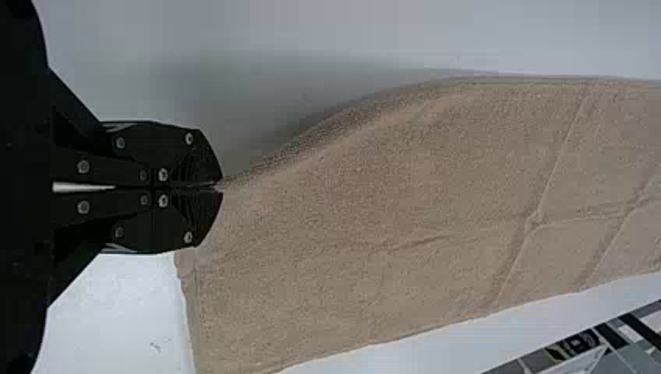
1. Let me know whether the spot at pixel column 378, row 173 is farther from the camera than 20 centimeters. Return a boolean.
true
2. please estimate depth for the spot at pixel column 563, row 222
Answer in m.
0.441 meters
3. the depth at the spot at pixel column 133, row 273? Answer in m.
0.263 meters
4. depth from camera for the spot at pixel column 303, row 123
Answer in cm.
25.3 centimeters
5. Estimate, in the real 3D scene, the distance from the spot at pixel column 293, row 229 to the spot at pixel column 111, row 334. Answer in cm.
17.7 centimeters
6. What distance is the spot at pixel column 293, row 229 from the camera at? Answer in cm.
29.9 centimeters
